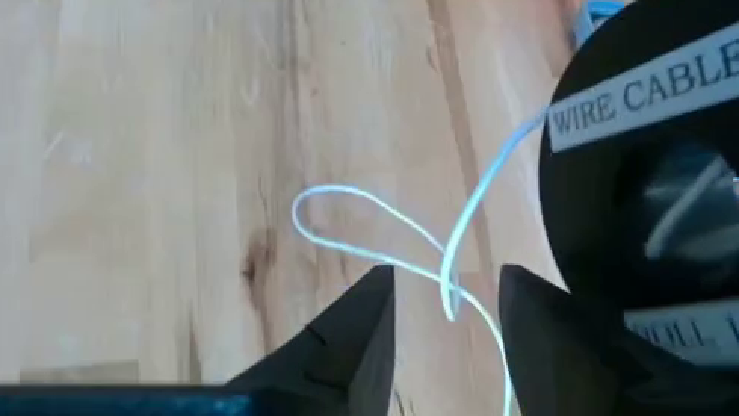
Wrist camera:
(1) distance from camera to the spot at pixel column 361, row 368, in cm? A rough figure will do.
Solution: 6 centimeters
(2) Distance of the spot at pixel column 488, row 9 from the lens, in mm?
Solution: 346 millimeters
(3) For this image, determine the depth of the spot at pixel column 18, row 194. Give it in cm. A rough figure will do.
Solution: 23 centimeters
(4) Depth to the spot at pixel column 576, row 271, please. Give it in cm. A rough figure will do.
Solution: 9 centimeters
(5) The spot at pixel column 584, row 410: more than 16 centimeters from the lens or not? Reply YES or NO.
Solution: NO
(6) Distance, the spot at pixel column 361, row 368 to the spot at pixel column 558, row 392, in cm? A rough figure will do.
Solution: 3 centimeters
